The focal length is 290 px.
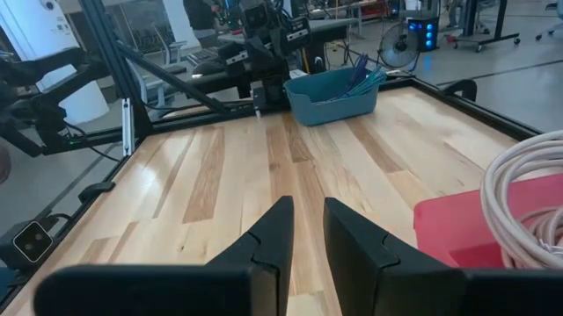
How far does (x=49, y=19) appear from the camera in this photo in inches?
128.23

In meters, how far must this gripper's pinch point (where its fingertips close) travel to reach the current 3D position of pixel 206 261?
0.27

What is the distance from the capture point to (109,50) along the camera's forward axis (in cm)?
64.5

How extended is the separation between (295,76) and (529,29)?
223.20 inches

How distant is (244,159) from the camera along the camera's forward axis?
0.55m

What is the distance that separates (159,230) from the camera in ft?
1.32

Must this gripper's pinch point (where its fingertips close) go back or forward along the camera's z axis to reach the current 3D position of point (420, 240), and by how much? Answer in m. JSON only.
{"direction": "forward", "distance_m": 0.173}

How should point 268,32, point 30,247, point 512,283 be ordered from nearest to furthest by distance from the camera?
point 512,283 < point 30,247 < point 268,32

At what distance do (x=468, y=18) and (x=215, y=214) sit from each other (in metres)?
5.87

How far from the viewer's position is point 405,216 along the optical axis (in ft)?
1.14

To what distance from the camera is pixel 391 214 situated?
1.162 ft

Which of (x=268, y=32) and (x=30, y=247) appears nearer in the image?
(x=30, y=247)

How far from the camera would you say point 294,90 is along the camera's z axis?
0.71 meters

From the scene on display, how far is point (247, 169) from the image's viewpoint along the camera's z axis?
512 mm

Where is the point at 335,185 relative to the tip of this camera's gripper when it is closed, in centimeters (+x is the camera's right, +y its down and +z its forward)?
(6.8, 1.8, 31.6)

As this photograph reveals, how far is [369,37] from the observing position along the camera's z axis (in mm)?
5136

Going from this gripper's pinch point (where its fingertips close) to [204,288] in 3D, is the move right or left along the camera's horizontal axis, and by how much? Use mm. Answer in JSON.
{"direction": "left", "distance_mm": 20}

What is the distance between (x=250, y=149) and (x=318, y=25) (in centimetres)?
78.9

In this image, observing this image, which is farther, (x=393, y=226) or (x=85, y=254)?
(x=85, y=254)

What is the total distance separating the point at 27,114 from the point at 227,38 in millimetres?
541

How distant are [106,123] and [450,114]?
4.07m

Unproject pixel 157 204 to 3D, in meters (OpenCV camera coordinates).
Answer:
(-0.204, 0.070, 0.462)

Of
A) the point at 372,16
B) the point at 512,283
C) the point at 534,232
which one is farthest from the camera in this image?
the point at 372,16

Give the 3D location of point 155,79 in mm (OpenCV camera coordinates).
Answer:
(-333, -214, 743)

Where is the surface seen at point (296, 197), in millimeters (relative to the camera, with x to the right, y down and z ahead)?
(21, 54, 415)

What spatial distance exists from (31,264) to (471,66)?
4636 millimetres

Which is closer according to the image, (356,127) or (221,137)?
(356,127)
